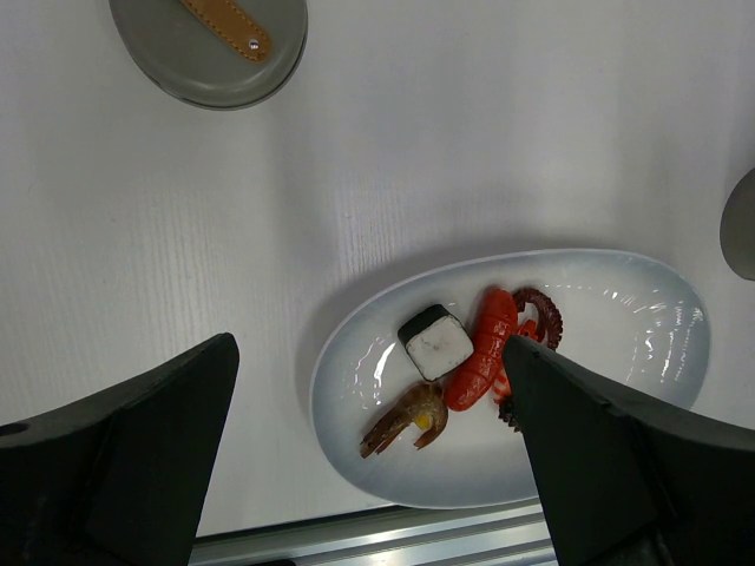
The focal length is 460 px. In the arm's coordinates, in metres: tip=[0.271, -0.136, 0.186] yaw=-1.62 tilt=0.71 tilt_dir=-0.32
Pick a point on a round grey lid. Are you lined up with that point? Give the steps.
Round grey lid: pixel (171, 46)
Where the gripper would land if lowered vertically: (319, 267)
Error right in the picture ≈ -0.083 m
Error up in the picture ≈ 0.130 m
Picture right, in the arm's axes = (cos(yaw), sin(yaw)) = (cos(-1.62), sin(-1.62)) = (-0.049, -0.999)
Picture up, in the arm's axes = (-sin(yaw), cos(yaw)) = (0.999, -0.049)
Move = error right · picture right + error up · picture up = -0.083 · (-0.049, -0.999) + 0.130 · (0.999, -0.049) = (0.134, 0.077) m
Goal = tip + move = (0.271, -0.136) + (0.134, 0.077) = (0.405, -0.059) m
Length of the move = √(0.134² + 0.077²) = 0.155 m
Lined up (within 0.02 m)? 0.155 ≥ 0.02, so no
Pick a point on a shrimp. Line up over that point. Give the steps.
Shrimp: pixel (420, 406)
Where the gripper would land if lowered vertically: (319, 267)
Error right in the picture ≈ 0.071 m
Error up in the picture ≈ -0.102 m
Picture right, in the arm's axes = (cos(yaw), sin(yaw)) = (cos(-1.62), sin(-1.62)) = (-0.049, -0.999)
Picture up, in the arm's axes = (-sin(yaw), cos(yaw)) = (0.999, -0.049)
Move = error right · picture right + error up · picture up = 0.071 · (-0.049, -0.999) + (-0.102) · (0.999, -0.049) = (-0.105, -0.066) m
Goal = tip + move = (0.271, -0.136) + (-0.105, -0.066) = (0.166, -0.202) m
Length of the move = √((-0.105)² + (-0.066)²) = 0.124 m
Already lined up (within 0.02 m)? 0.124 ≥ 0.02, so no
